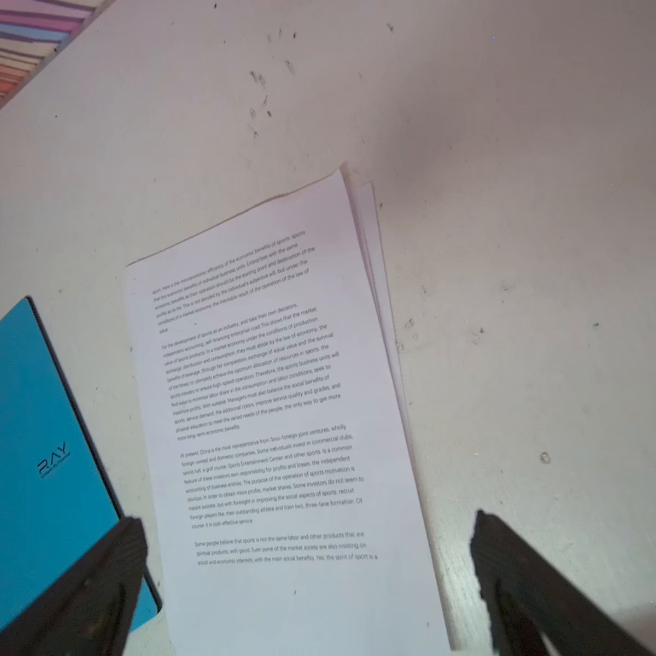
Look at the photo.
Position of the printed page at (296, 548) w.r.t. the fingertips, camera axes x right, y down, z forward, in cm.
(-0.3, 9.3, 16.2)
